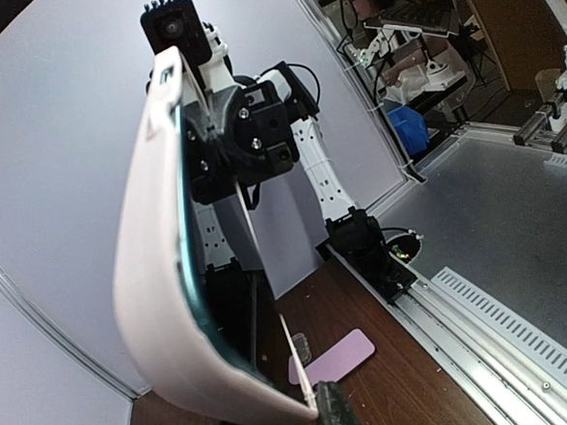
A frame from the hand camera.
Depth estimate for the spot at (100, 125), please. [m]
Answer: roughly 0.619 m
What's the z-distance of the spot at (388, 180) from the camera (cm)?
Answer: roughly 81.2 cm
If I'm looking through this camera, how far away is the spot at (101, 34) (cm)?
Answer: roughly 56.2 cm
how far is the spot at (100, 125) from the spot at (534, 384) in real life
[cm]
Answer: roughly 87.5 cm
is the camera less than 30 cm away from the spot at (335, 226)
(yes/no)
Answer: no
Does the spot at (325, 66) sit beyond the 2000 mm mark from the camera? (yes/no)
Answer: no
